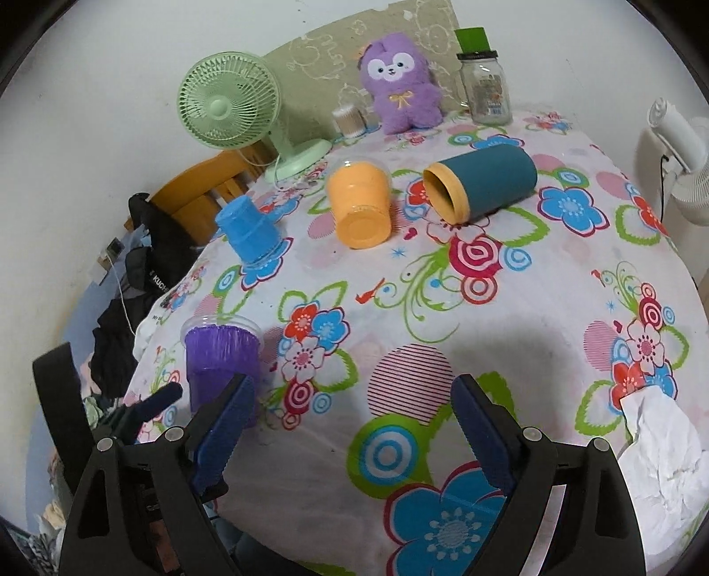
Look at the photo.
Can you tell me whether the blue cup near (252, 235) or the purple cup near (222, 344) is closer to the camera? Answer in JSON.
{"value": "purple cup"}
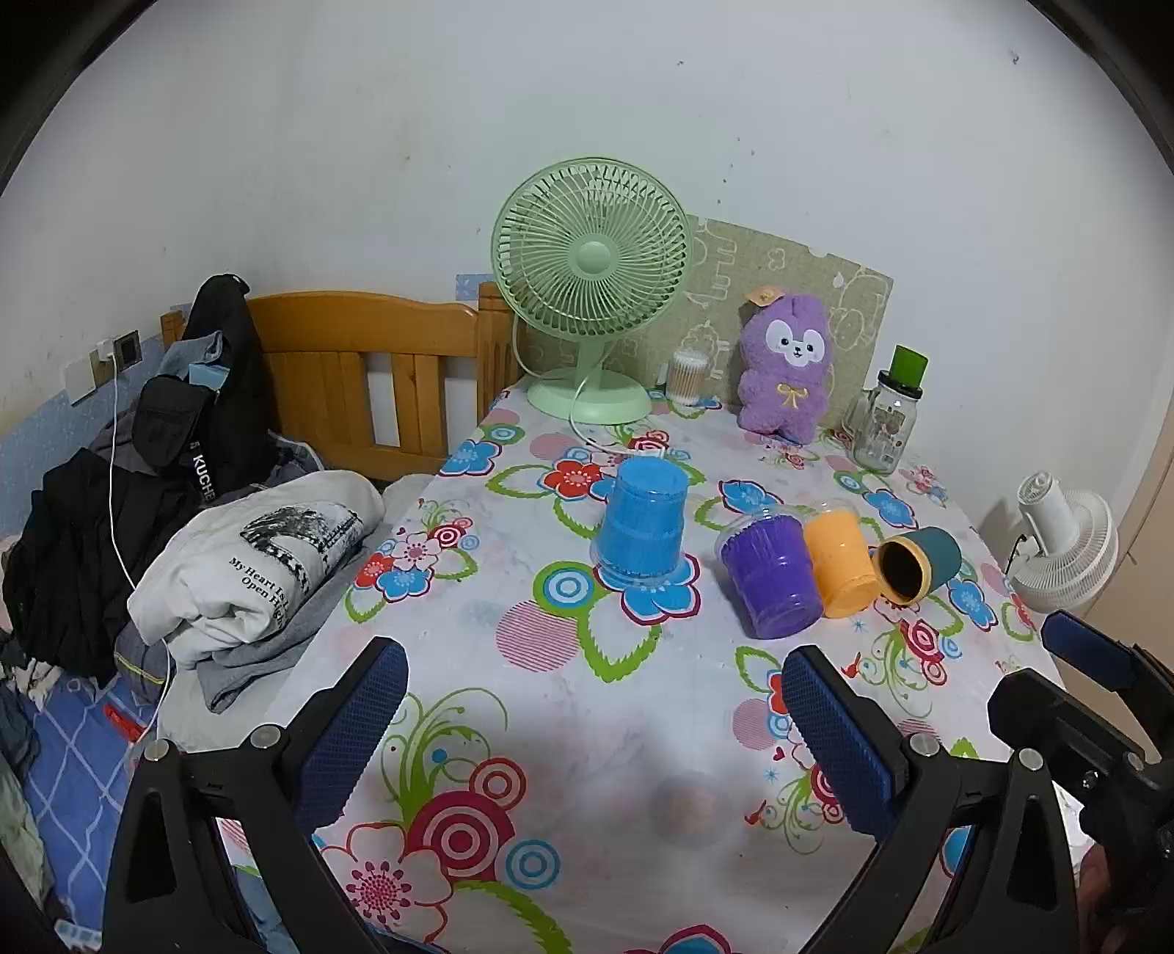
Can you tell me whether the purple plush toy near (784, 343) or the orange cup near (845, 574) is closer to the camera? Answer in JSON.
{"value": "orange cup"}
